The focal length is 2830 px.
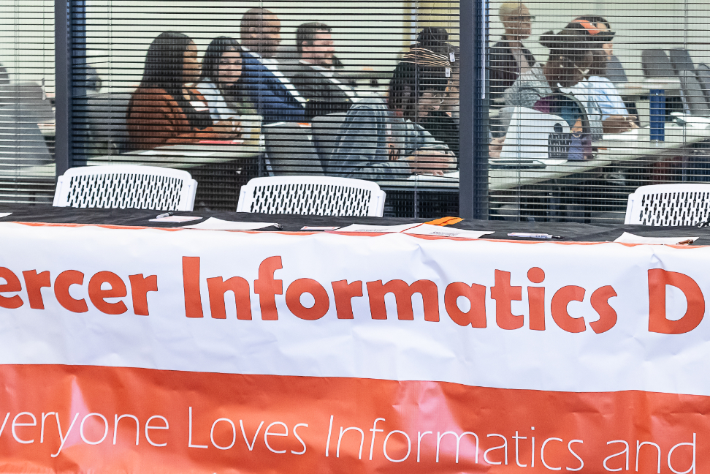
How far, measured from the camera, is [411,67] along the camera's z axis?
1116 cm

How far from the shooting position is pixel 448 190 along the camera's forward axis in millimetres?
11188

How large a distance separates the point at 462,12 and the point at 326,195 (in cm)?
109

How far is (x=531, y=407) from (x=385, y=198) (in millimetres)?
2964

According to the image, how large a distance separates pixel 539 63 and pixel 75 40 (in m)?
2.02

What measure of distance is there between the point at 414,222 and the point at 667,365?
1599 millimetres

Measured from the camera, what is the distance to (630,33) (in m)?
10.8

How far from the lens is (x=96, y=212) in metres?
9.52

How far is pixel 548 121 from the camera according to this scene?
434 inches

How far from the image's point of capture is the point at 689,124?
10750 millimetres

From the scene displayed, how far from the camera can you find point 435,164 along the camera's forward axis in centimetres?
1120

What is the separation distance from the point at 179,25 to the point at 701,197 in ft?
8.99

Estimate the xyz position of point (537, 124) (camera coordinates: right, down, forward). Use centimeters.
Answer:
(72, -44, 1104)

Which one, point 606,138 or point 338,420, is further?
point 606,138

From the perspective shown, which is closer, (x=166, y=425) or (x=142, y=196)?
(x=166, y=425)

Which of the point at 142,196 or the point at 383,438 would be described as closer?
the point at 383,438

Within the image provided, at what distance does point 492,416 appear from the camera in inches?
316

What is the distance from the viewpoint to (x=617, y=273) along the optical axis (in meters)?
7.77

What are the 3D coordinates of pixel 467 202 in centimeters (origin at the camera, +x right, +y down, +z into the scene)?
(44, -13, 1107)

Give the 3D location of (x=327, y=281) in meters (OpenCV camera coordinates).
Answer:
(-0.08, 0.13, 8.20)

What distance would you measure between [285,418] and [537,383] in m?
0.83
